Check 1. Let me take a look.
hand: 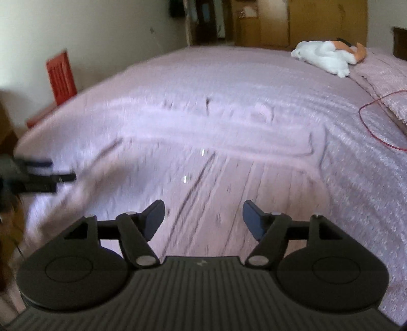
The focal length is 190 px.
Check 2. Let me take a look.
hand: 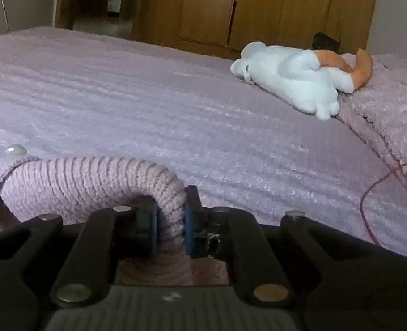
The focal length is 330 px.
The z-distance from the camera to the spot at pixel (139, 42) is 141.8cm.
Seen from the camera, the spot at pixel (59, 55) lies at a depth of 99.3cm.
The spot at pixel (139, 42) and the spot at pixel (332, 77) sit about 88.3cm from each other.
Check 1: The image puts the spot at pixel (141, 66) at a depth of 109.8cm.
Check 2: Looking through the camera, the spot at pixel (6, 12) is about 218.2cm away.
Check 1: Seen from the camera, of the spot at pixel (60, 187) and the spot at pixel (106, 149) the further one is the spot at pixel (106, 149).
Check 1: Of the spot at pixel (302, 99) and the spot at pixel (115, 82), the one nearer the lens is the spot at pixel (302, 99).
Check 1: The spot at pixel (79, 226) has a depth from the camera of 7.3cm.
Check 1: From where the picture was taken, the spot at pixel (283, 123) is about 43.2cm away.
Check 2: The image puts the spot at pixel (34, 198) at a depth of 12.6cm.
